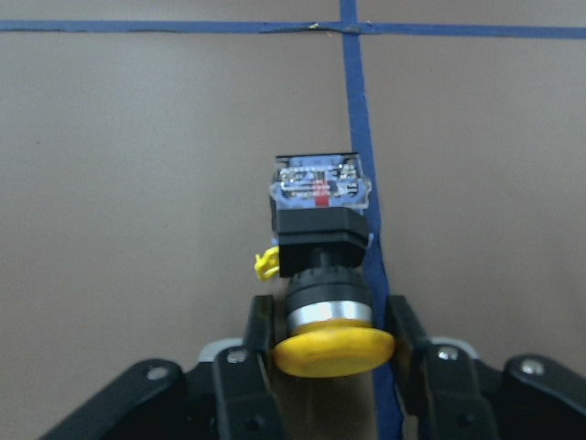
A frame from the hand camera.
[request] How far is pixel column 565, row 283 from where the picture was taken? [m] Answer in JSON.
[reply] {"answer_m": 0.170}
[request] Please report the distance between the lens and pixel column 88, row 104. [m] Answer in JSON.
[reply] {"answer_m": 0.208}
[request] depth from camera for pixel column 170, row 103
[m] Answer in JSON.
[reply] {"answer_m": 0.211}
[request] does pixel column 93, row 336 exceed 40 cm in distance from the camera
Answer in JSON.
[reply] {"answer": false}
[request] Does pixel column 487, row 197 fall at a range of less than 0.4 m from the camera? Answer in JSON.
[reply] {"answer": true}
